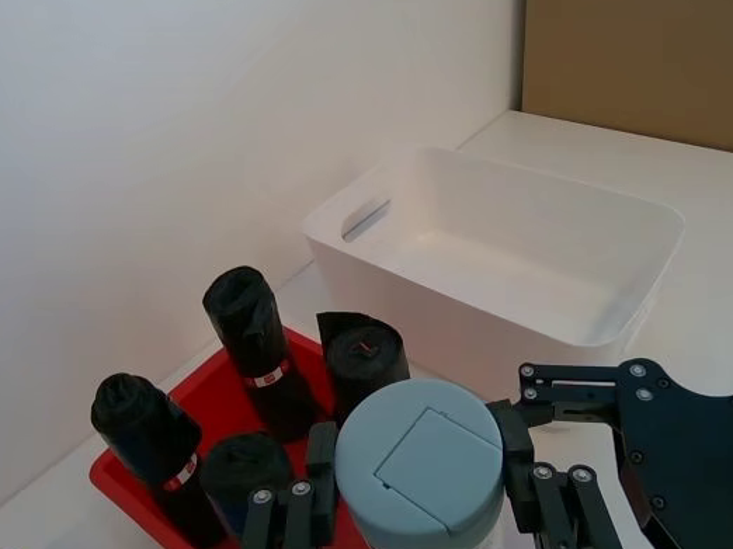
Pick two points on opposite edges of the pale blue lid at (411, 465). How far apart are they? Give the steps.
Real size ≈ 4.9 cm
Endpoints: (334, 471), (501, 460)
Size in the image = √((501 − 334)² + (471 − 460)²) = 167 px
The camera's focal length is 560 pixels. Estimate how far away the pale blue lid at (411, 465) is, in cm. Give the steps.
Depth = focal length × real size ÷ size in the image = 560 × 4.9 ÷ 167 = 16.4 cm
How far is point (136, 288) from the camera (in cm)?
48.6
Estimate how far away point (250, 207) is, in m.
0.562
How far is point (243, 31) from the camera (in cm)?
49.2
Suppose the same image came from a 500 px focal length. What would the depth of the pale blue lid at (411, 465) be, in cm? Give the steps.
Depth = focal length × real size ÷ size in the image = 500 × 4.9 ÷ 167 = 14.7 cm
